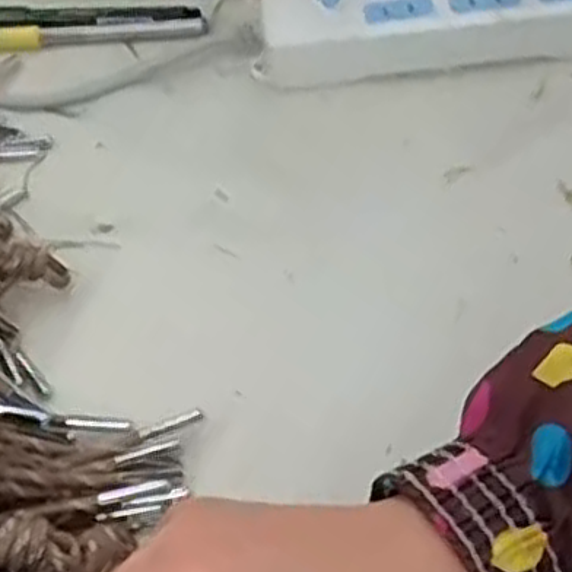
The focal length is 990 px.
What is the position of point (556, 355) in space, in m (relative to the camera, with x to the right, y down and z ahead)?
(0.076, 0.019, 0.272)

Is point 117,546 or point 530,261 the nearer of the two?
point 117,546

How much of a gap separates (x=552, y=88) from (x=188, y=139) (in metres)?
0.178

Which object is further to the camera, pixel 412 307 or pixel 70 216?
pixel 70 216

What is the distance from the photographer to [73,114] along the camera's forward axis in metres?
0.510

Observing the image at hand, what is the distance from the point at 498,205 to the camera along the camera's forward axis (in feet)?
1.419

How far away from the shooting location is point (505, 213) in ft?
1.408

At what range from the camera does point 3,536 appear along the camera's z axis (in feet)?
1.032

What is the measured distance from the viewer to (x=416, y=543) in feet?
0.815

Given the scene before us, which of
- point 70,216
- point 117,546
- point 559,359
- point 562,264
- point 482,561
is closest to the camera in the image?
point 482,561

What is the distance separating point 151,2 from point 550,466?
0.405m

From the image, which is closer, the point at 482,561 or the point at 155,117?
the point at 482,561

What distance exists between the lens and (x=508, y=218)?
42.7 centimetres

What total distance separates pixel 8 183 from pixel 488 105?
0.758ft

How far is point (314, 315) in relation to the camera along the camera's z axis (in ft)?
1.372

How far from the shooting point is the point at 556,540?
0.249 metres

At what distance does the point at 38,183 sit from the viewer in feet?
1.566

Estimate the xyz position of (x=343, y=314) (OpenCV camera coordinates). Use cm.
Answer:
(2.4, 1.2, 41.5)

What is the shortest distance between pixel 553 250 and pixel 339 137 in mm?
120

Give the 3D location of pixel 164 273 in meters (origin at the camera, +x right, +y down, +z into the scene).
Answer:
(-0.053, -0.005, 0.437)

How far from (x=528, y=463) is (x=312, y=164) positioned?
9.19 inches

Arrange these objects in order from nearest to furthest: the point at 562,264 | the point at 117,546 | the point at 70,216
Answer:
the point at 117,546
the point at 562,264
the point at 70,216

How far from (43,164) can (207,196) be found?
86mm
